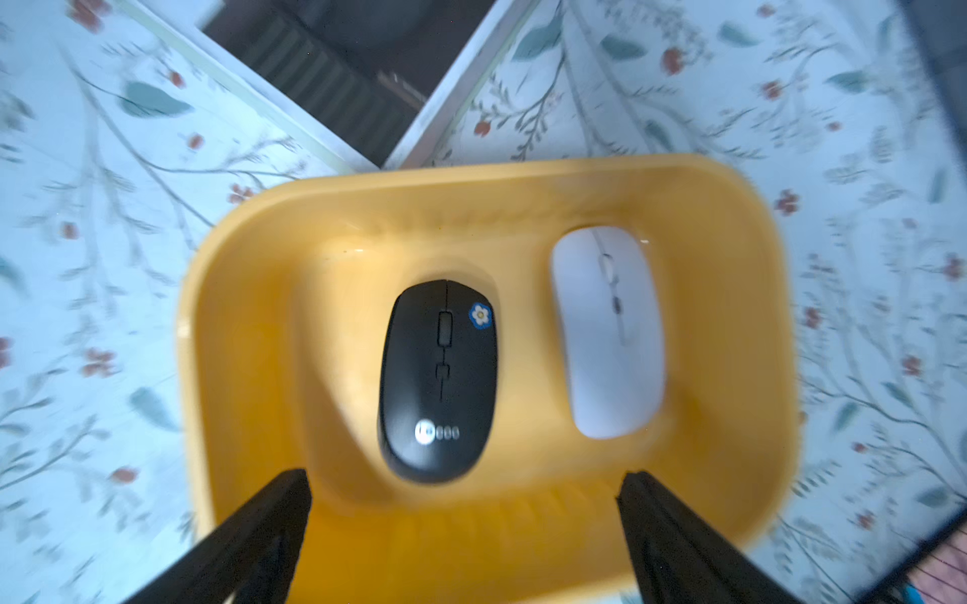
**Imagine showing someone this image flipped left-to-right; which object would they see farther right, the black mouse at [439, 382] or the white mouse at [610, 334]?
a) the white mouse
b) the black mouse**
b

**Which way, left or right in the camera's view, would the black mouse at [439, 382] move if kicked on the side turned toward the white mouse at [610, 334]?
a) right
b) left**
b

